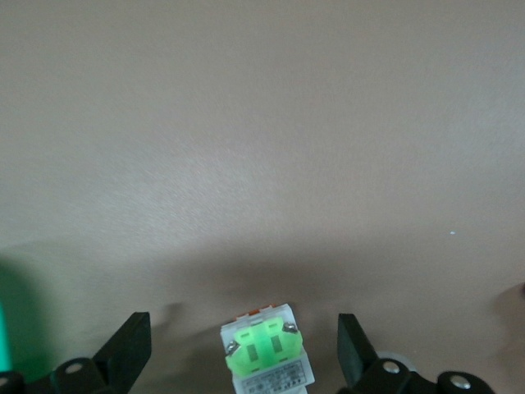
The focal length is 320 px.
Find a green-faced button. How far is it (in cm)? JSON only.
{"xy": [267, 356], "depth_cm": 15.6}
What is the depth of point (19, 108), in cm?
17.3
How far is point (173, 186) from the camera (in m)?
0.177
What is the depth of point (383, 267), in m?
0.184
